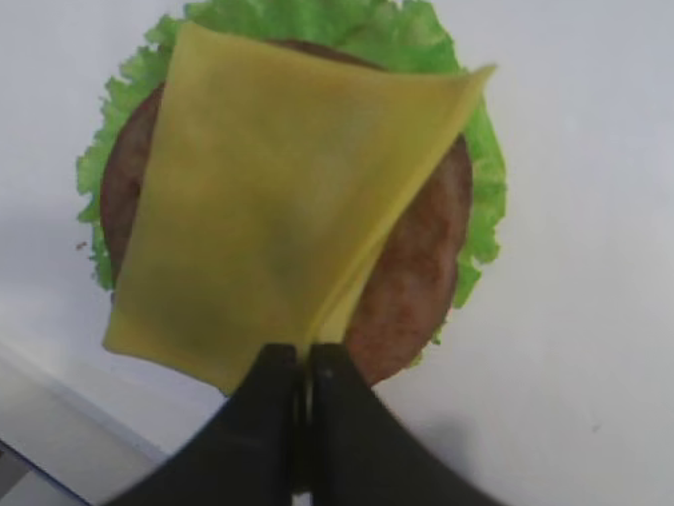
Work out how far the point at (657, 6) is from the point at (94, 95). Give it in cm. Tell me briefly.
16.5 cm or so.
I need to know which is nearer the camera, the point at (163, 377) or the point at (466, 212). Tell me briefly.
The point at (466, 212) sits closer.
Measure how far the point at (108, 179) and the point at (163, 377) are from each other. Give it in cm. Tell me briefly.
My estimate is 7.3 cm.
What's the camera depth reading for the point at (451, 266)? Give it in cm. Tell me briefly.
15.3 cm, roughly.
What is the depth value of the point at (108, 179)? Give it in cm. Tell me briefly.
Maybe 16.4 cm.
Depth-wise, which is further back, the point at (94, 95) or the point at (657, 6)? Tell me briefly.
The point at (94, 95).
